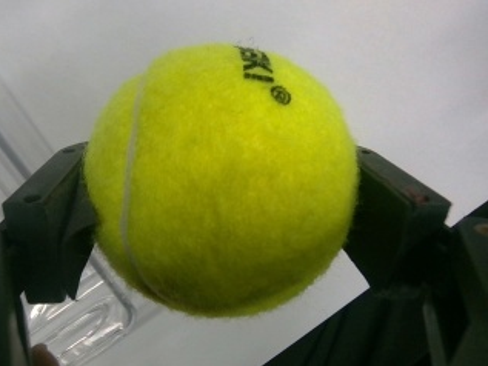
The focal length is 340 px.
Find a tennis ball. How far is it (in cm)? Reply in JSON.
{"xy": [219, 166], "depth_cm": 5.7}
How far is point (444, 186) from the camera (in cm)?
26.7
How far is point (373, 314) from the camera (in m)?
0.270
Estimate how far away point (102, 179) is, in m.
0.069
